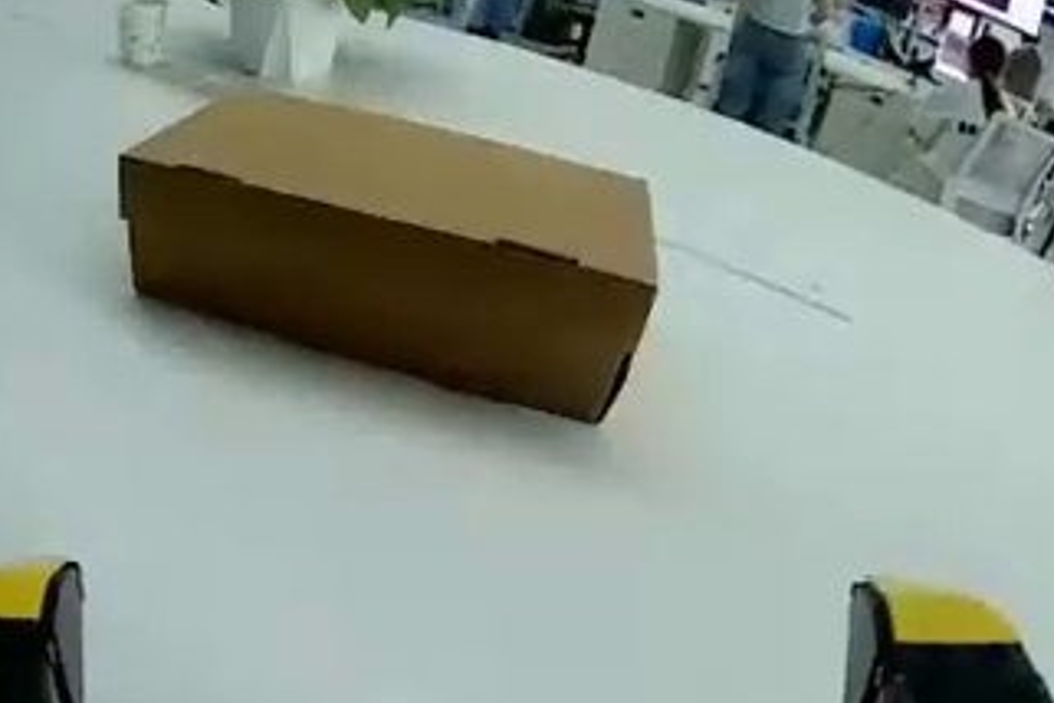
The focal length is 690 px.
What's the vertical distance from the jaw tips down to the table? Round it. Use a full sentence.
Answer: The tool tip's height over the table is 0.13 meters.
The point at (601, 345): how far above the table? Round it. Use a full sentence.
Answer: Measured up from the table, the point at (601, 345) is at 0.05 meters.
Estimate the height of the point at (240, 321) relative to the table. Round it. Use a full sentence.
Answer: Measured up from the table, the point at (240, 321) is at 0.00 meters.
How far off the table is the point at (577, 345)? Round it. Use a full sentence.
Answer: The point at (577, 345) is 0.05 meters above the table.
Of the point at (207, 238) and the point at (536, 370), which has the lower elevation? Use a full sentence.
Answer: Of the point at (207, 238) and the point at (536, 370), the point at (536, 370) is lower.
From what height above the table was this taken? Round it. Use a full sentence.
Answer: The camera is 0.24 meters above the table.
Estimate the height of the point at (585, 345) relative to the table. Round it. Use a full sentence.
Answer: Measured up from the table, the point at (585, 345) is at 0.05 meters.
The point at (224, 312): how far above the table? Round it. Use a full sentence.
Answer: The point at (224, 312) is 0.00 meters above the table.
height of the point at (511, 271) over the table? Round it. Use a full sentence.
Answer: Relative to the table, the height of the point at (511, 271) is 0.08 meters.
